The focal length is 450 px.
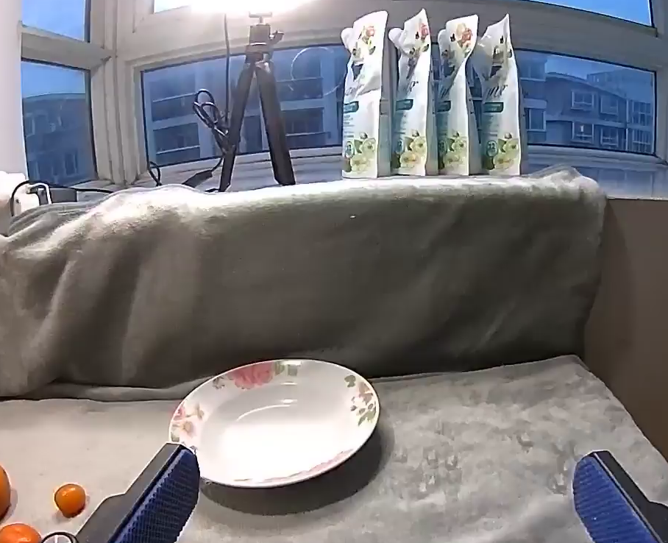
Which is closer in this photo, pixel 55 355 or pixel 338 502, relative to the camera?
pixel 338 502

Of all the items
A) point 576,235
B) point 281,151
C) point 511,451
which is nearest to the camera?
point 511,451

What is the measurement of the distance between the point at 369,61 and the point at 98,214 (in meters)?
0.37

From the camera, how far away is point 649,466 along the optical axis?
0.866 ft

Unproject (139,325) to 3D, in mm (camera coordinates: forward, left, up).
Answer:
(444, 206, -52)

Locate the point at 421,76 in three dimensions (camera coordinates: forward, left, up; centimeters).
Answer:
(53.9, -10.5, 25.3)

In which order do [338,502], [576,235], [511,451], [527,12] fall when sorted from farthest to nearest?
[527,12], [576,235], [511,451], [338,502]

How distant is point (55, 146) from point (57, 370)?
2.453 ft

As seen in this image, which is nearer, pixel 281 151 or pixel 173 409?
pixel 173 409

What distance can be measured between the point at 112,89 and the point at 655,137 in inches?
63.15

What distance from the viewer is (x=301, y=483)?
31.6 centimetres

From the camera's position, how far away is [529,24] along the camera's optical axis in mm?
1041

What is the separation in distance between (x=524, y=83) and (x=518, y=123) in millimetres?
742

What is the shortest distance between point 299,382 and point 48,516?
269 millimetres

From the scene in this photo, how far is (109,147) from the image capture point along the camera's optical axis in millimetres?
1085

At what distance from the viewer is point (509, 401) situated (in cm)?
38.3

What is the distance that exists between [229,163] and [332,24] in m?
0.74

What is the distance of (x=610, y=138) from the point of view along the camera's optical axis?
3.808ft

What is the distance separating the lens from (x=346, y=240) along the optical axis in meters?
0.42

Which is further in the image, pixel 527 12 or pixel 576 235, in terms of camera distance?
pixel 527 12

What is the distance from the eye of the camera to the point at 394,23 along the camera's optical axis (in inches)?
40.66

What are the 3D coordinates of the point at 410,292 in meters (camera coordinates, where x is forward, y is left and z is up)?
(0.436, -0.074, -0.020)

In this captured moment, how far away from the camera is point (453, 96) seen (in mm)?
551
